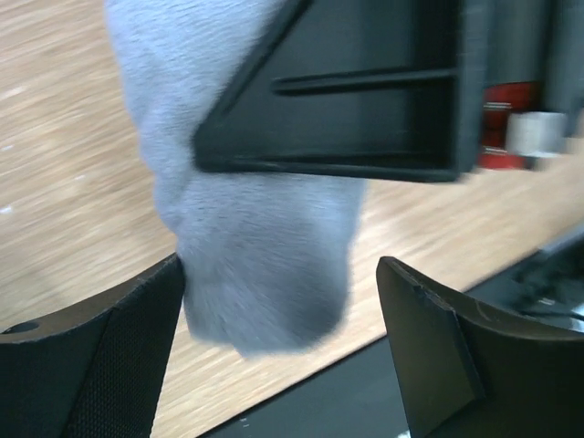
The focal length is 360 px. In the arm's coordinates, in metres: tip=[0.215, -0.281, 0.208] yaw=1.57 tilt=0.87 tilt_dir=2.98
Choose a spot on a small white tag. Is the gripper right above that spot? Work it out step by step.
Small white tag: at (534, 132)
Where the gripper would land: (284, 264)
Error right in the image: about 0.040 m
Error up in the image: about 0.039 m
Image right, in the arm's axes = (cos(yaw), sin(yaw)) = (cos(1.57), sin(1.57)) = (0.001, 1.000)
Image up, in the arm's axes = (-sin(yaw), cos(yaw)) = (-1.000, 0.001)
Move = error right * image right + error up * image up = 0.040 * (0.001, 1.000) + 0.039 * (-1.000, 0.001) = (-0.039, 0.040) m
Target = tip + move = (0.215, -0.281) + (-0.039, 0.040) = (0.176, -0.241) m
Length of the move = sqrt((-0.039)^2 + 0.040^2) = 0.056 m
Lined up (within 0.02 m)? 0.056 >= 0.02, so no
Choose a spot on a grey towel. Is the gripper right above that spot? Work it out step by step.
Grey towel: at (265, 244)
Where the gripper would land: (284, 264)
Error right in the image: about -0.011 m
Error up in the image: about 0.011 m
Image right, in the arm's axes = (cos(yaw), sin(yaw)) = (cos(1.57), sin(1.57)) = (0.001, 1.000)
Image up, in the arm's axes = (-sin(yaw), cos(yaw)) = (-1.000, 0.001)
Move = error right * image right + error up * image up = -0.011 * (0.001, 1.000) + 0.011 * (-1.000, 0.001) = (-0.011, -0.011) m
Target = tip + move = (0.215, -0.281) + (-0.011, -0.011) = (0.204, -0.292) m
Length of the move = sqrt((-0.011)^2 + (-0.011)^2) = 0.016 m
Lined up (within 0.02 m)? 0.016 < 0.02, so yes
